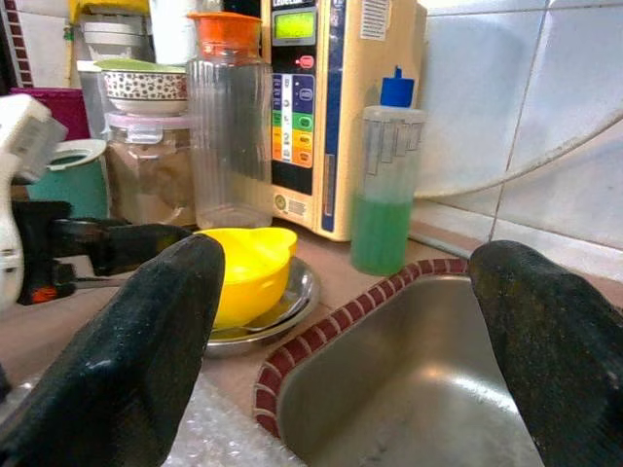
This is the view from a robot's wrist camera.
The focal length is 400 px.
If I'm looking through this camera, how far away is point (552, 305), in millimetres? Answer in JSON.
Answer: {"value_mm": 69}
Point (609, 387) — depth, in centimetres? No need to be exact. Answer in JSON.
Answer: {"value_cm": 6}
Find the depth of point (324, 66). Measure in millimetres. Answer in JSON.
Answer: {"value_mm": 394}
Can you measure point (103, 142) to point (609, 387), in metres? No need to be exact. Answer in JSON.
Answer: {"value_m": 0.52}
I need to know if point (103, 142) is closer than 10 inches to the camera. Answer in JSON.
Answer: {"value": false}
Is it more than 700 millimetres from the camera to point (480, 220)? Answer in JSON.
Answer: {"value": false}
